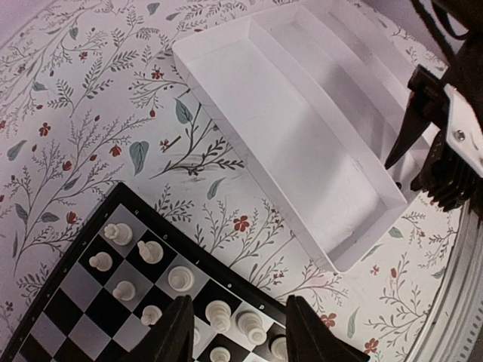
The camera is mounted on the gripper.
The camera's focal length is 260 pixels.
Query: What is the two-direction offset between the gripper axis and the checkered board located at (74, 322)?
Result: It needs 14.0 centimetres left and 9.4 centimetres down.
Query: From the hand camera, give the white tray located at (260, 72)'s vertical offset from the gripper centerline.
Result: It's 7.7 centimetres up.
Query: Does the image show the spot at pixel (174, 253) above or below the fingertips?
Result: The spot at pixel (174, 253) appears above the fingertips in the image.
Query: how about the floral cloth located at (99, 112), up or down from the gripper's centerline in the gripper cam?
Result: It's up.
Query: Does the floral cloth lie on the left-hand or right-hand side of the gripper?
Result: Left, no doubt.
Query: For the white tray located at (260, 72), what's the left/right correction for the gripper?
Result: About 2.2 centimetres right, I think.
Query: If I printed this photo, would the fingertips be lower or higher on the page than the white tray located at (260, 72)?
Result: The fingertips are lower in the photo.
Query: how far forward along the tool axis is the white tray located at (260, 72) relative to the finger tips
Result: That'd be 23.1 centimetres.
